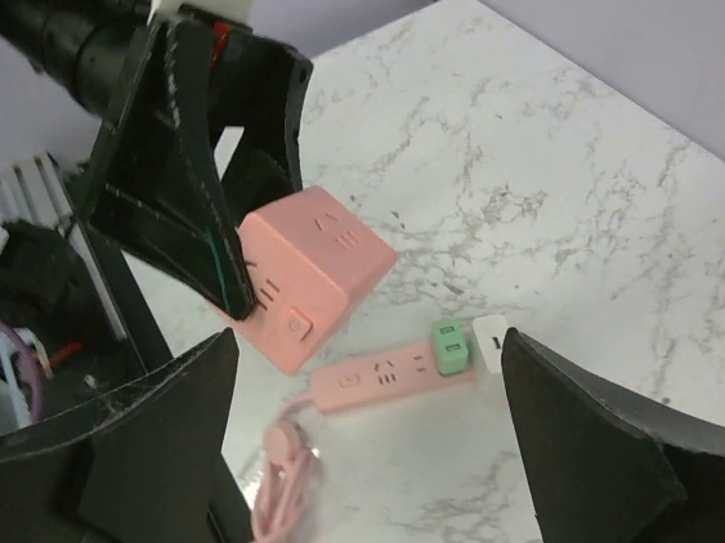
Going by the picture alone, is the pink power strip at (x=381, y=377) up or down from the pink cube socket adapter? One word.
Down

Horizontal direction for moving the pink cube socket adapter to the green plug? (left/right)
Right

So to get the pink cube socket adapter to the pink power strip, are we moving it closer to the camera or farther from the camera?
Farther

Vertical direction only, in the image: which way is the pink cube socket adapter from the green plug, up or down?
Up

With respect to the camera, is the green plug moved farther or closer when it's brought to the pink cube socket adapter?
Closer

